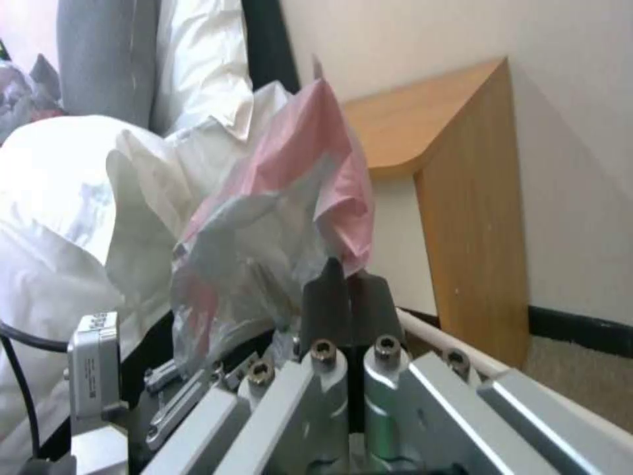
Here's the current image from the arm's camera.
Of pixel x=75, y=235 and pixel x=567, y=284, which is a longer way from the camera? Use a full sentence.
As for pixel x=75, y=235 and pixel x=567, y=284, the farther away is pixel x=567, y=284.
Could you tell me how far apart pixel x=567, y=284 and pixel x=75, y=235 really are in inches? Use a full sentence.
From pixel x=567, y=284 to pixel x=75, y=235 it is 31.9 inches.
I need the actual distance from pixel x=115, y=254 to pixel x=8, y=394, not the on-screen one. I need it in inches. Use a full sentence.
The distance of pixel x=115, y=254 from pixel x=8, y=394 is about 6.9 inches.
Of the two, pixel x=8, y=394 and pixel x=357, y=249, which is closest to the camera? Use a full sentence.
In this photo, of pixel x=8, y=394 and pixel x=357, y=249, the one closer to the camera is pixel x=357, y=249.
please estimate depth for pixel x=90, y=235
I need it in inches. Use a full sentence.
Seen from the camera, pixel x=90, y=235 lies at a depth of 15.4 inches.
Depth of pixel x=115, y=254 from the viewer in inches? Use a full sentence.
In this image, the depth of pixel x=115, y=254 is roughly 18.8 inches.
